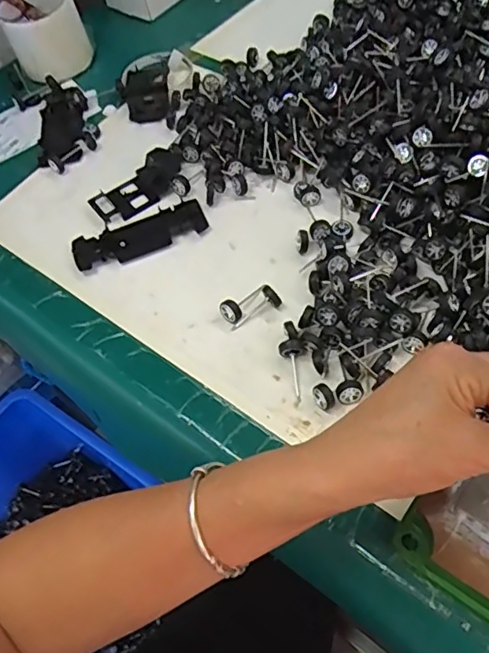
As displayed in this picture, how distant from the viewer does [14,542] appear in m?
0.32

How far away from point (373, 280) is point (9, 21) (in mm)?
524

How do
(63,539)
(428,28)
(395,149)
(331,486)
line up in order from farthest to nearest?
(428,28) → (395,149) → (63,539) → (331,486)

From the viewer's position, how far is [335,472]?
0.27m

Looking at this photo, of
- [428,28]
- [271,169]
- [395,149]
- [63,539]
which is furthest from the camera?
[428,28]

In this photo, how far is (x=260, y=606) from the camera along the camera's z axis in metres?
0.52

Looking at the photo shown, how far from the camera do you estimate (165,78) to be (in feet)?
2.18

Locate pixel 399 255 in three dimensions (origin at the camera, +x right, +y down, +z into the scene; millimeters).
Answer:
(132, -60, 480)

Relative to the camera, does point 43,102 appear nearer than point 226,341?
No

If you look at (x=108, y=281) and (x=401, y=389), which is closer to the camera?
(x=401, y=389)

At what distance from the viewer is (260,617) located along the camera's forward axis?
1.710ft

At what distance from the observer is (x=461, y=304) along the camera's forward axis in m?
0.42

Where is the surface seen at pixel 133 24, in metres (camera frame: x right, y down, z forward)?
(-0.145, -0.396, 0.773)

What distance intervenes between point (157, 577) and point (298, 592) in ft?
0.95

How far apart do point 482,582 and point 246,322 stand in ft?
0.85

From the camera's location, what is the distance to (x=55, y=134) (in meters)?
0.64

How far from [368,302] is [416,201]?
0.10m

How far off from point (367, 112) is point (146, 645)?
1.735 feet

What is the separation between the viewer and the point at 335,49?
0.61 metres

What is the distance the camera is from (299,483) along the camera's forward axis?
276 millimetres

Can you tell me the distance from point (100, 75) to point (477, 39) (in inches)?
16.65

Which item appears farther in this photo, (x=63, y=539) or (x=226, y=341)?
(x=226, y=341)

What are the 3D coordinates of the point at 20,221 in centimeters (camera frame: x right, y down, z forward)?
(-22.3, -10.4, 58.4)
